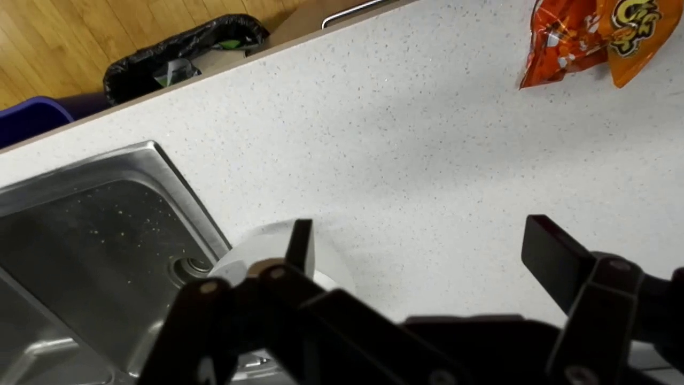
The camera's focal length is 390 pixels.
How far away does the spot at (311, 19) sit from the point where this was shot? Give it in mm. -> ~842 millimetres
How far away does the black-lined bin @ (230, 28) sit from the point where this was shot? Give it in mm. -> ~777 millimetres
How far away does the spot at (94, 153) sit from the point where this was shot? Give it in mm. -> ~487 millimetres
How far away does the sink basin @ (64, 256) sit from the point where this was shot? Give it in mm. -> ~734 millimetres
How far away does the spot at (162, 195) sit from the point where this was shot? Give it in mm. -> ~514 millimetres
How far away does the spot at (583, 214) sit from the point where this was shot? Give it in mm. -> ~465 millimetres
